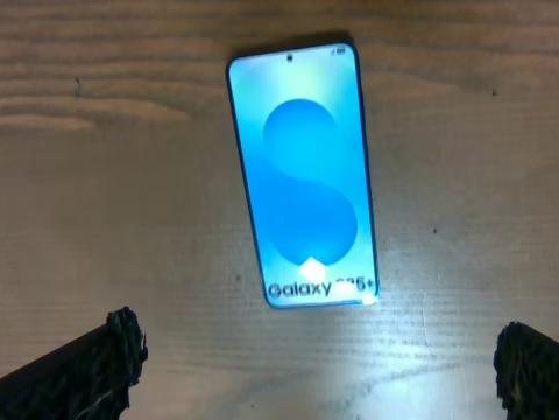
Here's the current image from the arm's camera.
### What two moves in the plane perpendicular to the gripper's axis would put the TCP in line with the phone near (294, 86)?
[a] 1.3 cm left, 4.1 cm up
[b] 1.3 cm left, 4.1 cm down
[a] 1.3 cm left, 4.1 cm up

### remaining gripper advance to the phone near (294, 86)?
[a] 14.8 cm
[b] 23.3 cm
[a] 14.8 cm

